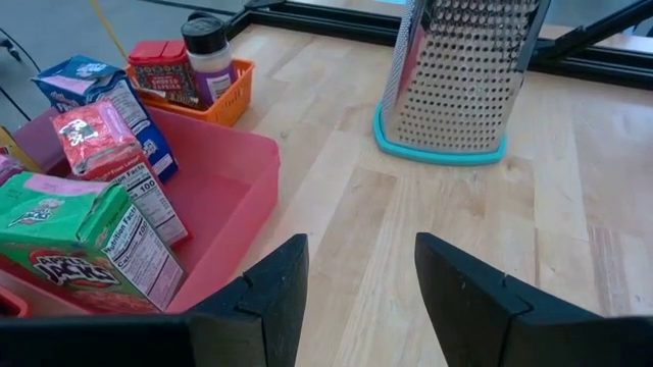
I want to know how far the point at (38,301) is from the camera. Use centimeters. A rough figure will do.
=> Around 21 centimeters.
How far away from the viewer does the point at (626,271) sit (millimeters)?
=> I'd say 285 millimeters.
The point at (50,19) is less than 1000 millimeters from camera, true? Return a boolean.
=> false
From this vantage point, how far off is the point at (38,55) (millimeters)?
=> About 2159 millimeters from the camera.
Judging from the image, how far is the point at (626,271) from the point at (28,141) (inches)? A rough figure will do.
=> Best guess: 23 inches.
